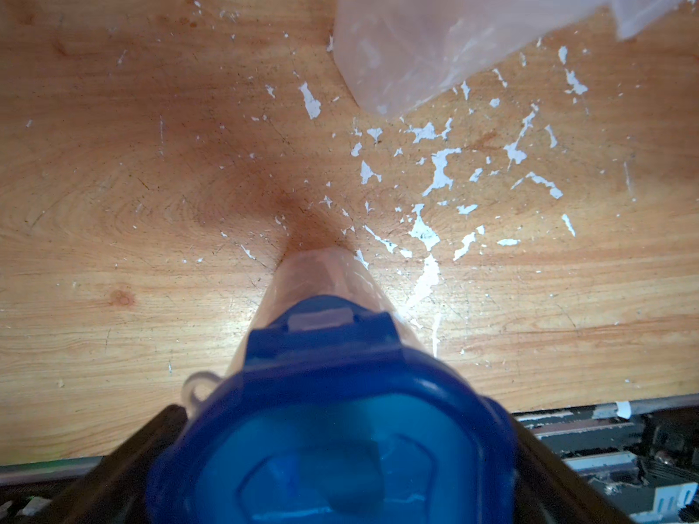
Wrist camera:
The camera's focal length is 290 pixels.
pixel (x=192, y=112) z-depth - 172 millimetres.
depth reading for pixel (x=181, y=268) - 193 millimetres.
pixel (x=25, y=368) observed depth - 193 millimetres.
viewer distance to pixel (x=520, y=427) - 87 millimetres.
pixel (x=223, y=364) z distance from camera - 213 millimetres.
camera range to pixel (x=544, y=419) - 268 millimetres.
